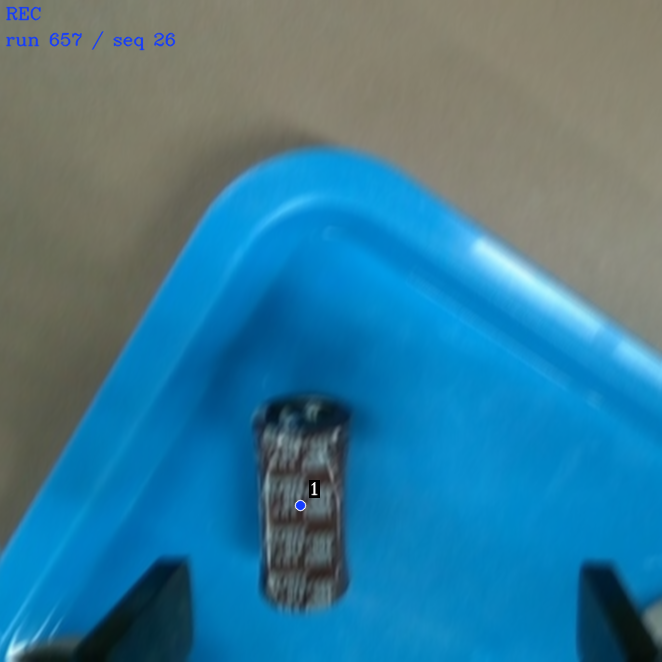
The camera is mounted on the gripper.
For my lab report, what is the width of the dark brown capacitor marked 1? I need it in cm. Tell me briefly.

2.4 centimeters

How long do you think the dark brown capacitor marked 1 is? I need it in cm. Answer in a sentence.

It comes to about 6.5 centimeters.

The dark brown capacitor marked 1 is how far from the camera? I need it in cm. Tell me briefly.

19.4 centimeters, roughly.

